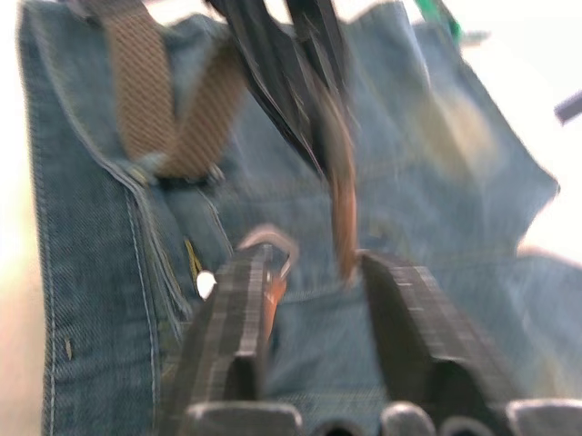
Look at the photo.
From where this photo was taken, how far away is the spot at pixel 147,385?
a. 19 inches
b. 34 inches
c. 11 inches
d. 6 inches
d. 6 inches
depth from camera for the spot at pixel 151,408
a. 6 inches
b. 3 inches
a. 6 inches
Judging by depth only, is the spot at pixel 338,66 nearer to the viewer than the spot at pixel 100,204?
a. Yes
b. No
a. Yes
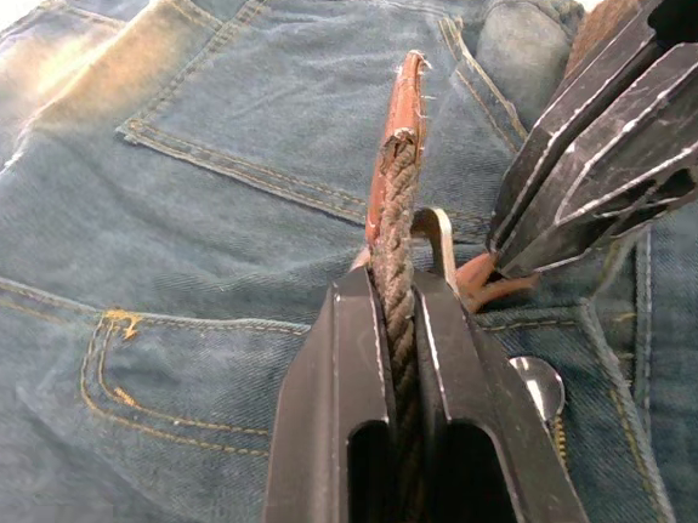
From where this photo was taken, how far away is the spot at pixel 351,172?
a. 3 inches
b. 8 inches
c. 4 inches
d. 5 inches
b. 8 inches
depth from camera for the spot at pixel 667,15
a. 4 inches
b. 2 inches
c. 1 inch
a. 4 inches
Judging by depth only, is the spot at pixel 550,330 nearer to the viewer than the spot at pixel 352,278?
a. Yes
b. No
b. No
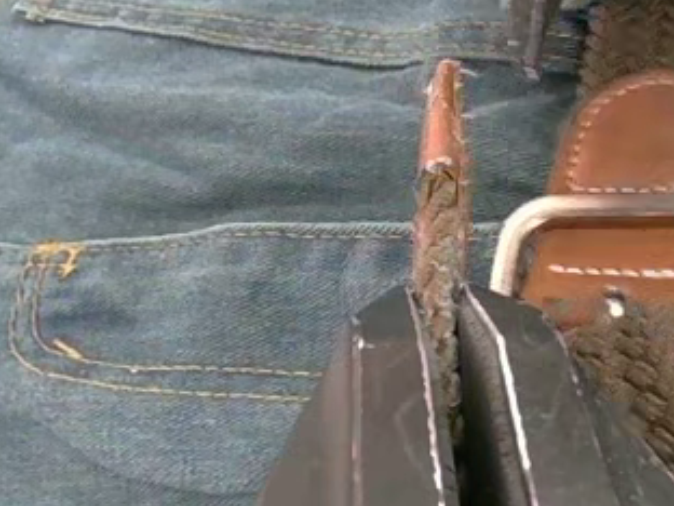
From where this photo was taken, how far away is the spot at pixel 439,217?
a. 4 inches
b. 7 inches
c. 13 inches
a. 4 inches
depth from camera for the spot at pixel 543,338
a. 3 inches
b. 5 inches
c. 2 inches
d. 1 inch
a. 3 inches
Judging by depth only, is the spot at pixel 78,3 nearer to the viewer than the spot at pixel 446,22?
a. Yes
b. No
b. No
